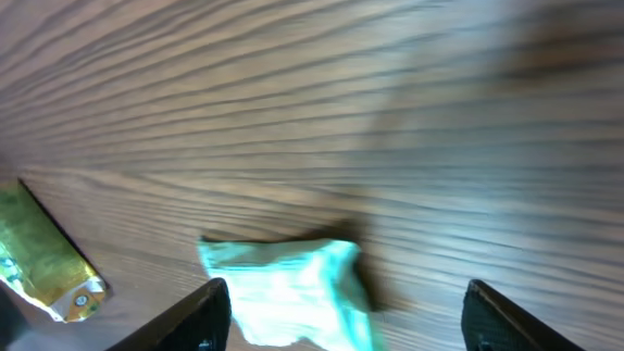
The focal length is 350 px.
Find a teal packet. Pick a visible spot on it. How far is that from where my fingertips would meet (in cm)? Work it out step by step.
Where the fingertips would meet: pixel (344, 298), depth ≈ 9.5 cm
Teal packet: pixel (294, 295), depth ≈ 18.0 cm
Forward = object depth - fingertip depth = 18.0 - 9.5 = 8.5 cm
Right of the fingertips ≈ -2.6 cm
Down from the fingertips ≈ 3.0 cm
Straight-line distance = √(forward² + right² + down²) = √(8.5² + (-2.6)² + 3.0²) = 9.4 cm
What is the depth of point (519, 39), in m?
0.117
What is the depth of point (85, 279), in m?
0.326
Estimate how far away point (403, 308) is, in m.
0.194
